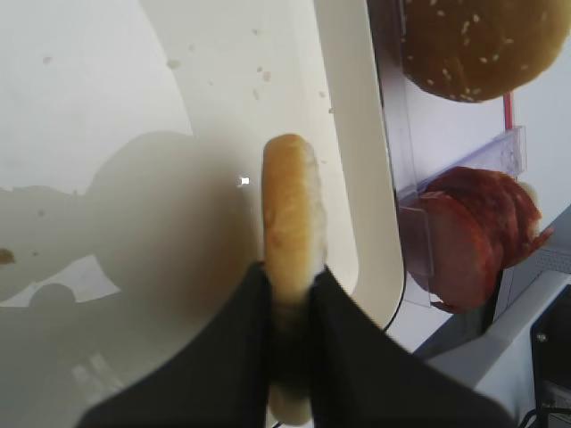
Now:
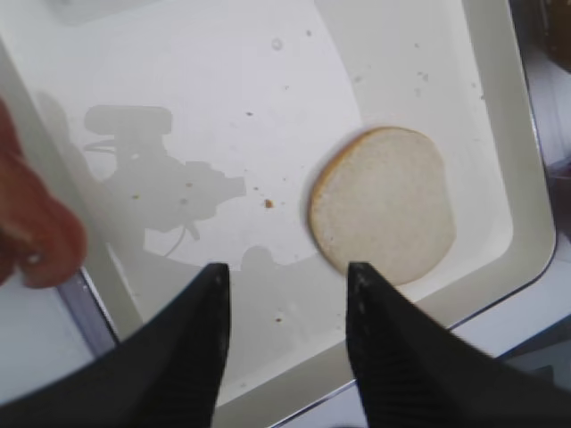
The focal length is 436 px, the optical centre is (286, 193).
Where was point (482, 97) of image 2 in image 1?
[330, 111]
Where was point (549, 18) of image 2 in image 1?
[407, 20]
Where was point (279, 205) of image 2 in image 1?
[30, 257]
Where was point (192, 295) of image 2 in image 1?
on the gripper
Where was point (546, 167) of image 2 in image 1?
[397, 197]
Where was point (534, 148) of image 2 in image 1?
[386, 175]
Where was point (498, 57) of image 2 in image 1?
[350, 62]
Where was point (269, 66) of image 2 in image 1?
[14, 18]
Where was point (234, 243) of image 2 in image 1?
out of view
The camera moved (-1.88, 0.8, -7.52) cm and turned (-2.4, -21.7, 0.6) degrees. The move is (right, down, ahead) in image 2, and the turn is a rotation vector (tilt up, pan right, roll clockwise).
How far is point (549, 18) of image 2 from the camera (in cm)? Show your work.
In image 1: (407, 20)
Lens distortion: small
Corrected for the turn = (407, 20) rotated by (2.4, 21.7, -0.6) degrees = (620, -44)
Parallax in x = 620 − 549 = 71 px
Pixels from centre = 620 − 286 = 334 px
Depth = (focal length × move right − pixels from centre × move ahead) ÷ parallax = (436 × (-1.88) − 334 × (-7.52)) ÷ 71 = (-819.68 − (-2511.68)) ÷ 71 = 1692 ÷ 71 = 23.8 cm
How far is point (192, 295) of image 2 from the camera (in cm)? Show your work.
In image 1: it moves with the camera, so can't triangulate
Depth by eye ≈ 9.7 cm
